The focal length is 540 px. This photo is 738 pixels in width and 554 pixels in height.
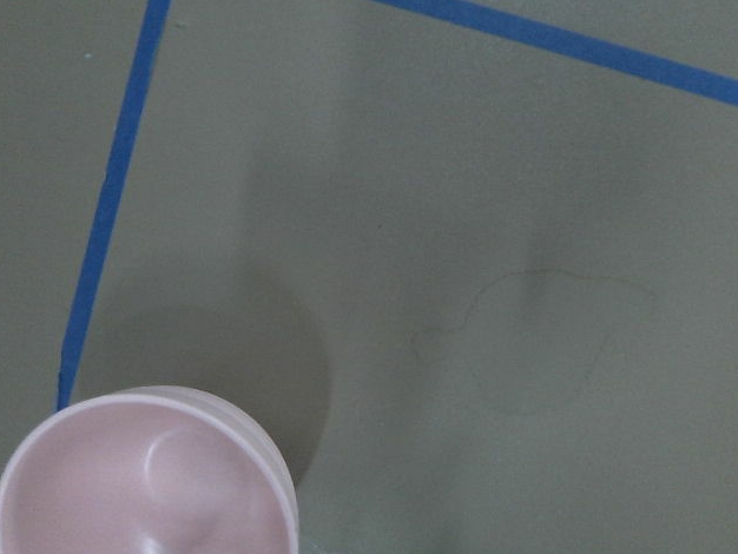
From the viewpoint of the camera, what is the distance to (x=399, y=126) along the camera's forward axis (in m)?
0.24

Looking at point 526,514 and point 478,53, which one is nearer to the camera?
point 478,53

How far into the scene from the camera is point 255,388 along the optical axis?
0.856 ft

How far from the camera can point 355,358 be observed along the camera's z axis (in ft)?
0.84

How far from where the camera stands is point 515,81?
0.780ft

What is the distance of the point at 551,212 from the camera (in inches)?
9.61

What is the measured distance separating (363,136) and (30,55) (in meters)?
0.16

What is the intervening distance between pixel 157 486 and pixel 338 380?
0.329 ft

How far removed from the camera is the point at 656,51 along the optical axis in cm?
23.3

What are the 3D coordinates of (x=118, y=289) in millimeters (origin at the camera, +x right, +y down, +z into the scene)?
(-119, 6, 258)

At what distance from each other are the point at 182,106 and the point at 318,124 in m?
0.06

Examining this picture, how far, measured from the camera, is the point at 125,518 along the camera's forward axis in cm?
25.3

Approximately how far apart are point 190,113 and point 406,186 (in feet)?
0.34

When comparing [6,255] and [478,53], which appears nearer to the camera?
[478,53]

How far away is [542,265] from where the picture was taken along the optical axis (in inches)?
9.74

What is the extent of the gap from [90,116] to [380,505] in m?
0.23

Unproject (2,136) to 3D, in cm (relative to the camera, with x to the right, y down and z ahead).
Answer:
(-17.1, -6.6, 25.2)

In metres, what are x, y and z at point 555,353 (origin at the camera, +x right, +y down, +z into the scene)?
(0.086, 0.035, 0.252)

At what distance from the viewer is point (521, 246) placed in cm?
24.7

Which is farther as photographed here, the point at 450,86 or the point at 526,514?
the point at 526,514

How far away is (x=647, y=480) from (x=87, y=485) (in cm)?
25.6
